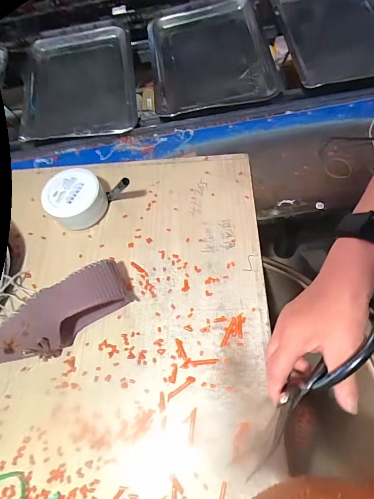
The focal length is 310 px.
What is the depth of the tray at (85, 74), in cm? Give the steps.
Opposite edges: (79, 25), (79, 138)
True size ~ 28.5 cm
Size in pixels = 138 - 25 = 113 px
Distance = focal length * true size / size in pixels = 310 * 28.5 / 113 = 78.2 cm
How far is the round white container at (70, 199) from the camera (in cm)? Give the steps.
Opposite edges: (40, 200), (108, 200)
True size ~ 12.3 cm
Size in pixels = 108 - 40 = 68 px
Distance = focal length * true size / size in pixels = 310 * 12.3 / 68 = 56.1 cm
